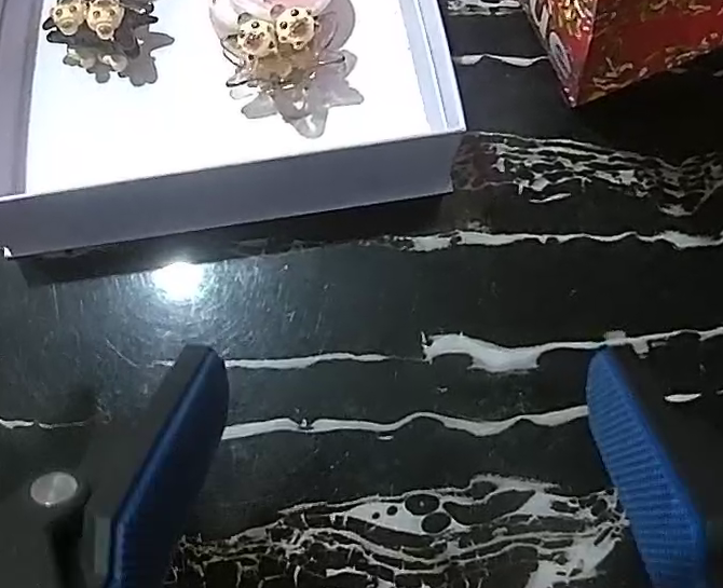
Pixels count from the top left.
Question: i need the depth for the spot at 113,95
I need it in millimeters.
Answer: 316mm

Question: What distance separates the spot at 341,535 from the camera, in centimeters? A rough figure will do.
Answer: 27cm

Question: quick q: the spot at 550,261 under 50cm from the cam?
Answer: yes

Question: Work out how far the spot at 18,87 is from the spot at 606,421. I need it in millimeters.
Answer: 331mm

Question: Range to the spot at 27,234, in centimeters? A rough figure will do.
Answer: 28cm

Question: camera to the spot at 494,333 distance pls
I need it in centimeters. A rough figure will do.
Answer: 29cm

